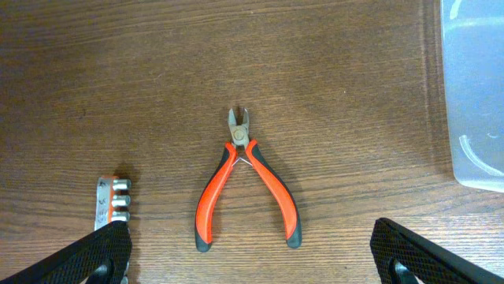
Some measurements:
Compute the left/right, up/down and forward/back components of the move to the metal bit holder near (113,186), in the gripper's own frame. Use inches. You'd move 4.2 in left, 1.8 in down and 3.6 in forward.
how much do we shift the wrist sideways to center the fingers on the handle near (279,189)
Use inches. Roughly 0.8 in right for the handle near (279,189).
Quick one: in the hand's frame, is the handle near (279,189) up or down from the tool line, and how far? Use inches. For the arm to point straight at the handle near (279,189), its up/down shift in gripper coordinates is 1.5 in down.
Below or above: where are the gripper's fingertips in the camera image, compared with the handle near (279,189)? The gripper's fingertips appear below the handle near (279,189) in the camera image.
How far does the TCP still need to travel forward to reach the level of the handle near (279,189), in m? 0.077 m from the fingertips.
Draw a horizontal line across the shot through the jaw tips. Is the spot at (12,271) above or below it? The spot at (12,271) appears below the jaw tips in the shot.
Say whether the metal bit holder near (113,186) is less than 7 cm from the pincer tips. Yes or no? no
